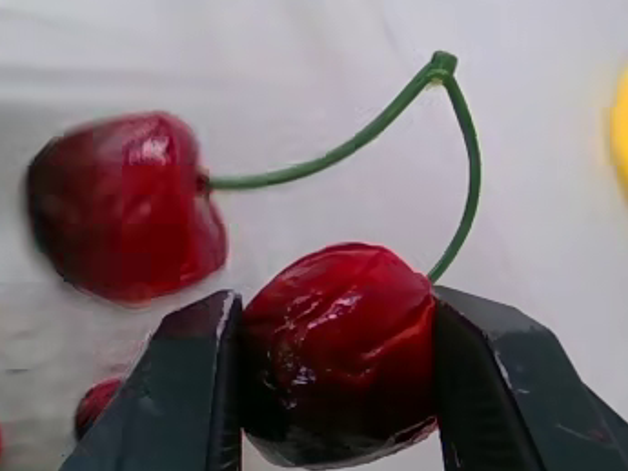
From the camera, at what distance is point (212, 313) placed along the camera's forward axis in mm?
89

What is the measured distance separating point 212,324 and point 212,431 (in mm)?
21

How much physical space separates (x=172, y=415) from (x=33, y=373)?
23.1 centimetres

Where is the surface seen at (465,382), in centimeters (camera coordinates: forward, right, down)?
(8.1, 1.7, 1.7)

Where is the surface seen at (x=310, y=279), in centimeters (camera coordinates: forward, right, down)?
(9.3, -0.1, 0.6)

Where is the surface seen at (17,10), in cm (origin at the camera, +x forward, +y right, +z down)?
(38.5, -16.4, -12.4)

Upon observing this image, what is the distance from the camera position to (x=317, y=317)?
8.8 centimetres

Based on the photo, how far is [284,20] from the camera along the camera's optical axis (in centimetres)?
45.3

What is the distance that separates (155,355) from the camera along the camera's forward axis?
0.254ft

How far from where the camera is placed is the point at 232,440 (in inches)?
3.03

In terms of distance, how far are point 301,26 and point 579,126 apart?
19.8cm

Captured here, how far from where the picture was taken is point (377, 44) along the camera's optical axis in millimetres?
469

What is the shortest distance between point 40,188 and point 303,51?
35.2cm

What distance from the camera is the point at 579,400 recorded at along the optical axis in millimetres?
69

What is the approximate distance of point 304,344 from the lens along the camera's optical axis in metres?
0.09

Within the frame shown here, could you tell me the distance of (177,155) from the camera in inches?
4.25

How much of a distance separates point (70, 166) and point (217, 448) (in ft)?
0.18
